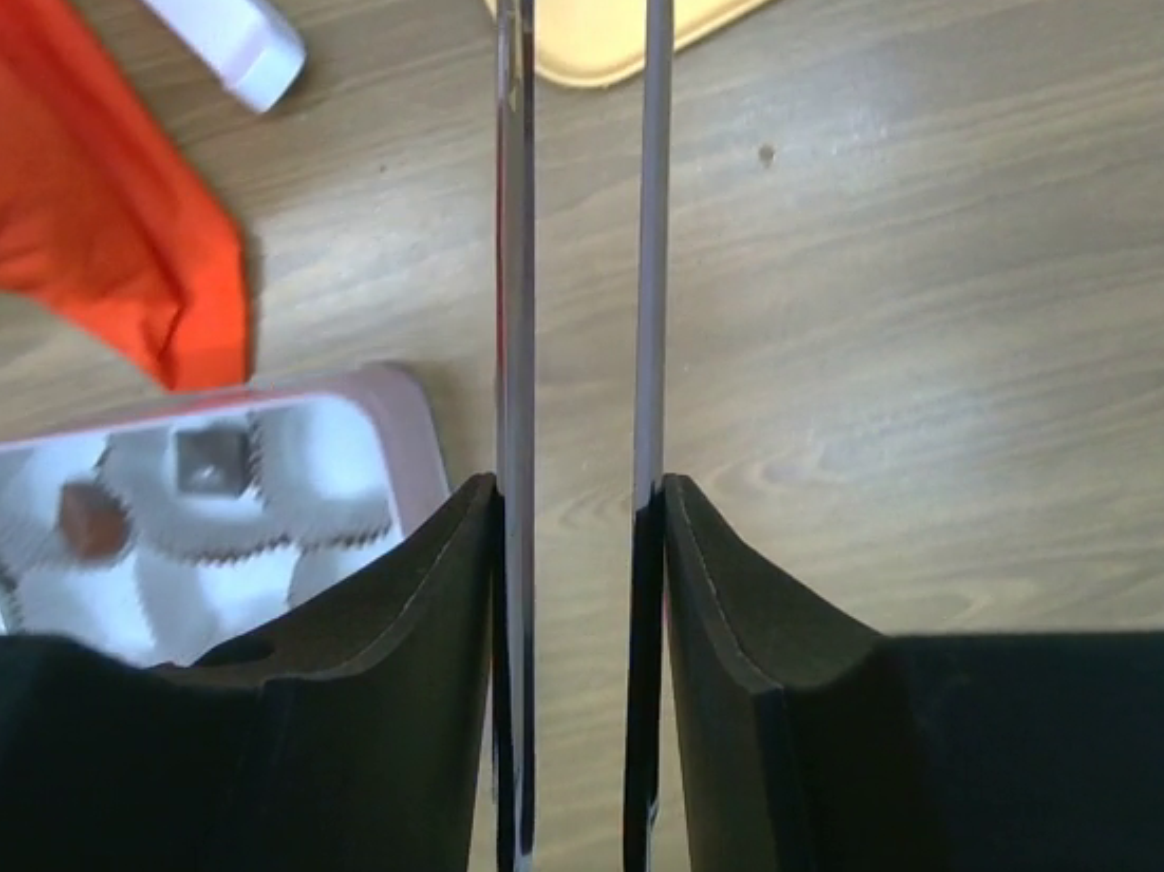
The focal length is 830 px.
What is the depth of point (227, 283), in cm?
33.5
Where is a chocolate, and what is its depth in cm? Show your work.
Location: (94, 524)
Edge pixels: (92, 484), (92, 562)
Size in the image = 562 - 484 = 78 px
Actual size: about 3.3 cm
Distance from the camera = focal length * actual size / size in the image = 830 * 3.3 / 78 = 35.1 cm
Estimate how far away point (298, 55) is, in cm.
30.8
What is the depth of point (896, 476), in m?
0.344
